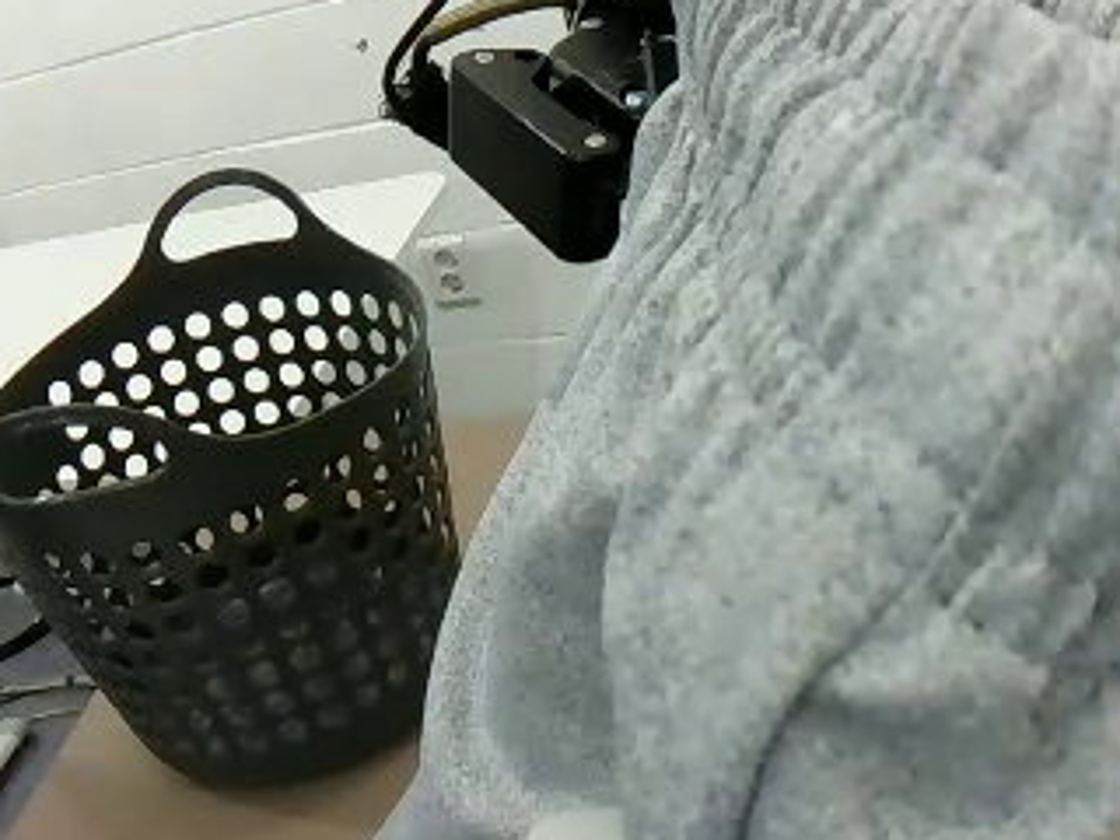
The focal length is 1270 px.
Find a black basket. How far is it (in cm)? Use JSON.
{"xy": [204, 474], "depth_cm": 49.7}
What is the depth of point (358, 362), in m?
0.69
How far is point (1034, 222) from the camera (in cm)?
6.7
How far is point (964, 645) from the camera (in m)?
0.07
